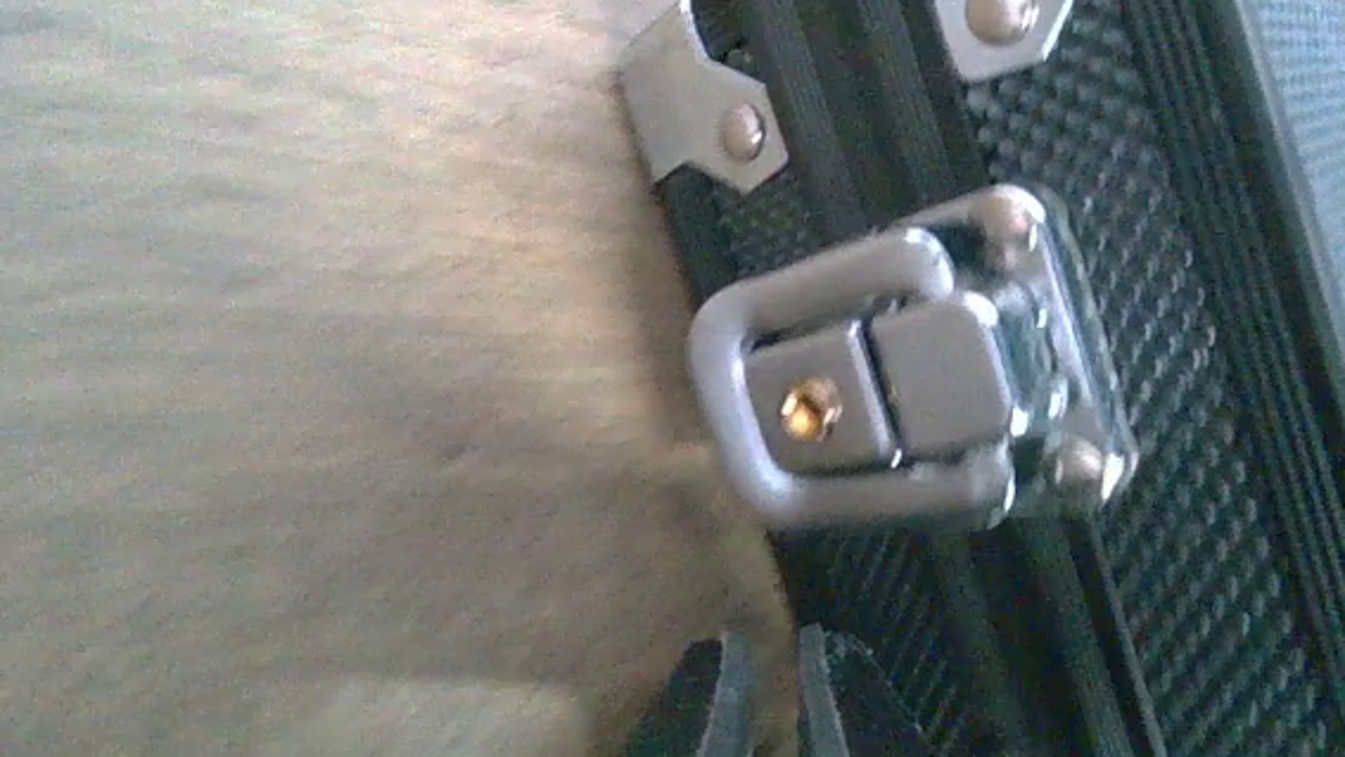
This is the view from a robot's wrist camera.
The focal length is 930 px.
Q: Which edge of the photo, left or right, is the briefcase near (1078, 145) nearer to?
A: Right.
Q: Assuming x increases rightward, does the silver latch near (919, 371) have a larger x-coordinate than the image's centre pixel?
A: Yes.
